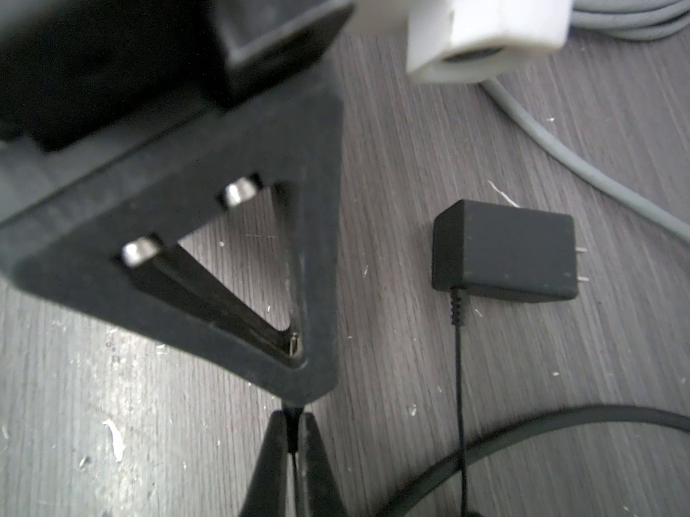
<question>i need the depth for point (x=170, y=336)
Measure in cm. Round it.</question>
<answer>6 cm</answer>
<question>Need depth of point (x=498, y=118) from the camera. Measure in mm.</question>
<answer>180 mm</answer>
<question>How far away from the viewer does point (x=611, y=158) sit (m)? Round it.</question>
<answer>0.19 m</answer>
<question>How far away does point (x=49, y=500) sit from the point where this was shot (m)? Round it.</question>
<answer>0.10 m</answer>
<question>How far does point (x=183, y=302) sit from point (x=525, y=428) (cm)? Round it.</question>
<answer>15 cm</answer>
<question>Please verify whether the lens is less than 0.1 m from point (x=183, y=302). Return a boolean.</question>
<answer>true</answer>
